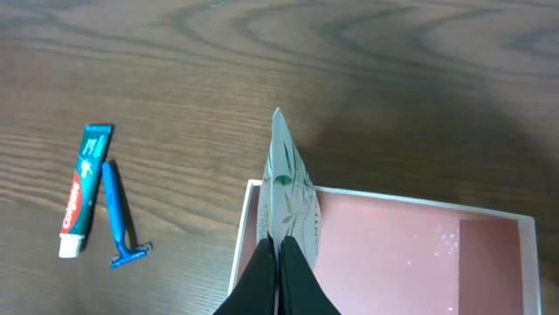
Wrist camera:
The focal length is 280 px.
**Question:** So how long's the tube at (98, 132) (cm)? No need to be exact. Number only.
**Answer:** 15

